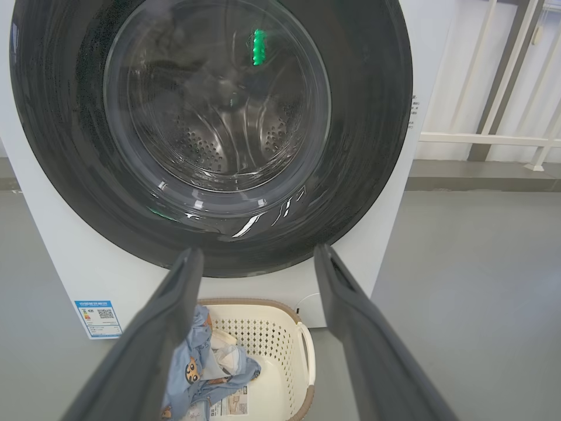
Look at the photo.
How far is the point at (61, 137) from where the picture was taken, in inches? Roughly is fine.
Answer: 13
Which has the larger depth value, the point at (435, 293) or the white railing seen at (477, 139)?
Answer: white railing seen at (477, 139)
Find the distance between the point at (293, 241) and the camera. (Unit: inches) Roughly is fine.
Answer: 18
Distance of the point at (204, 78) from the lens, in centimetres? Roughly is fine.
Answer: 39
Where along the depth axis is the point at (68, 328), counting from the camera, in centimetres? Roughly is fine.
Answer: 59
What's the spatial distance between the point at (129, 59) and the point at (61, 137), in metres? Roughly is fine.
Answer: 0.13
